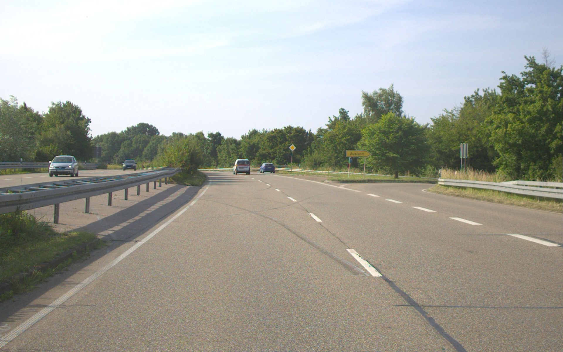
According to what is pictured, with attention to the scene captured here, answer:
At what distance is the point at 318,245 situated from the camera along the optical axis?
1771 centimetres

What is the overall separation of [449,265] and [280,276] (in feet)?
9.24

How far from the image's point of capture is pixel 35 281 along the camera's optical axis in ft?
38.9

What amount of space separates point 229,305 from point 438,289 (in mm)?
2837

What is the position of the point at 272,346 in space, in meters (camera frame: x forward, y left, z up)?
(8.26, 0.06, -1.42)

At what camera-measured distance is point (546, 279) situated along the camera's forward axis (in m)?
12.8

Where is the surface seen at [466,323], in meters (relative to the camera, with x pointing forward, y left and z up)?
(9.44, -1.75, -1.41)

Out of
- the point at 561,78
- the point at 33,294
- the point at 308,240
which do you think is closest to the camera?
the point at 33,294

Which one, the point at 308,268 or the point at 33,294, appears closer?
the point at 33,294

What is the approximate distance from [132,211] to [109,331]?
17721 mm

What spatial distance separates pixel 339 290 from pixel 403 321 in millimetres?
2244

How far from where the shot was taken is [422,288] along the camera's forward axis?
1179 cm

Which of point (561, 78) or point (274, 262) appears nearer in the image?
point (274, 262)

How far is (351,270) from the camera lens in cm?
1382

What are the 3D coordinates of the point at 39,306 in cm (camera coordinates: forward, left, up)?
(1040, 248, -137)

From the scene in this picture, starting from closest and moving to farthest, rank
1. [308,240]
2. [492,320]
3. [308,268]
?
[492,320], [308,268], [308,240]

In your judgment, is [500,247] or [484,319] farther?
[500,247]

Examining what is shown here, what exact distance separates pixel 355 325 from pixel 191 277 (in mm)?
4048

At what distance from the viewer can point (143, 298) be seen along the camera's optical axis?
1098 centimetres

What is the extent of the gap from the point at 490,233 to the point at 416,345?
43.5 feet

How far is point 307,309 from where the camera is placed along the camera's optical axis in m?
10.2

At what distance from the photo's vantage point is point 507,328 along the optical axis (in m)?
9.22

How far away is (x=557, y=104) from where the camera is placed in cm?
5912
